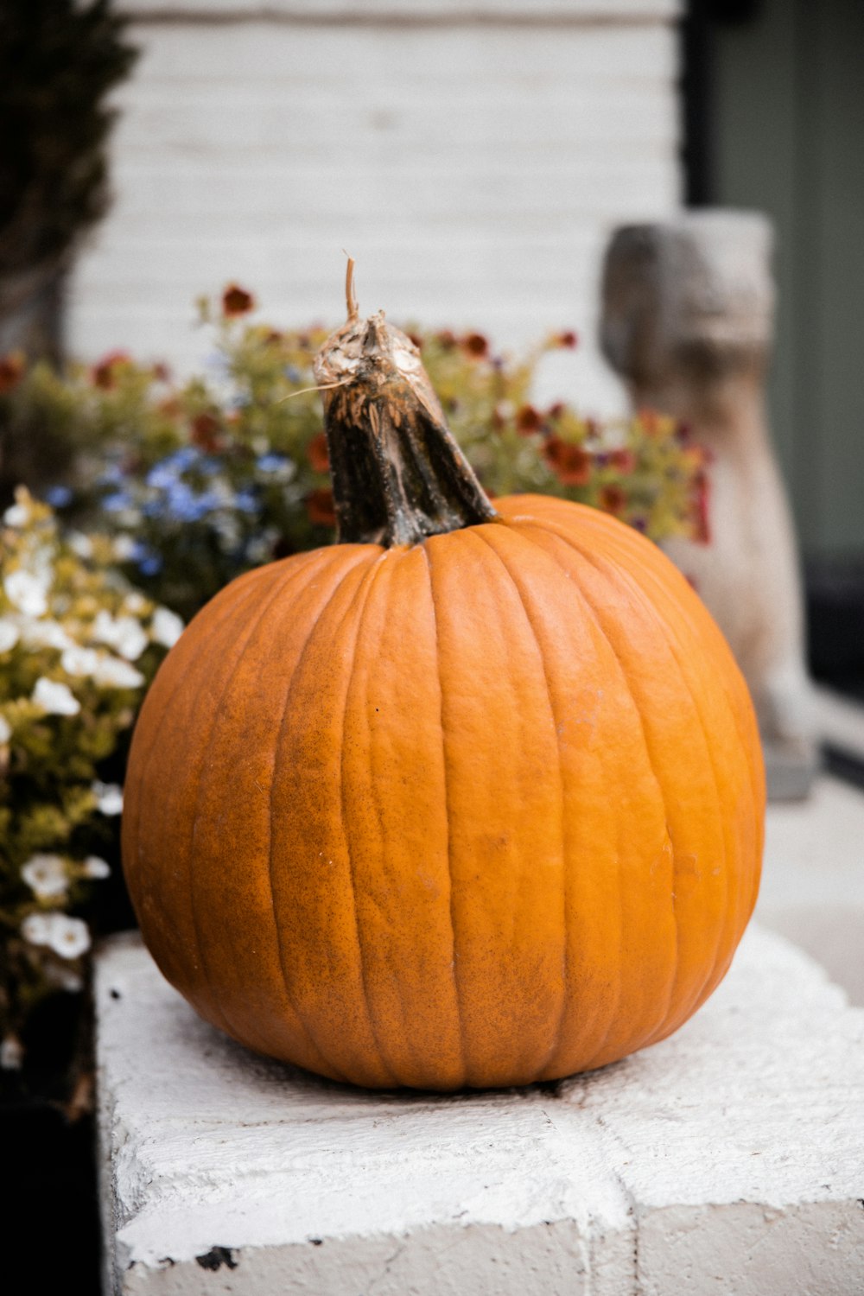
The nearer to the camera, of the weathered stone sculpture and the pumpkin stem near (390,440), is the pumpkin stem.
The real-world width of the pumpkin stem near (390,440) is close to 5.4 cm.
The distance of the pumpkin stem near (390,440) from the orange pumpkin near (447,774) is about 15.6 cm.
